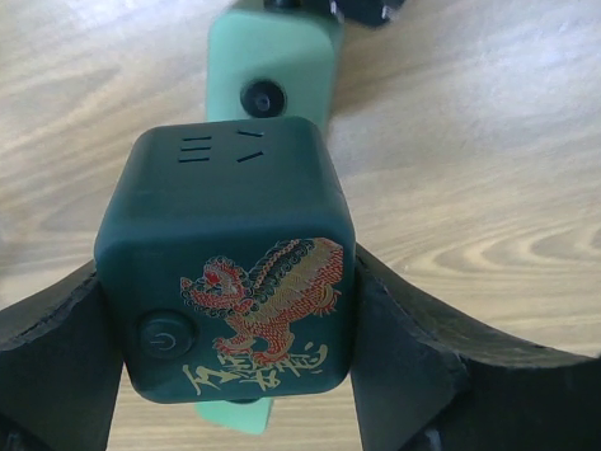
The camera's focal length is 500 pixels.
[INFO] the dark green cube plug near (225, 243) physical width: 5 cm.
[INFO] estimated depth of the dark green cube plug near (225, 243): 10 cm.
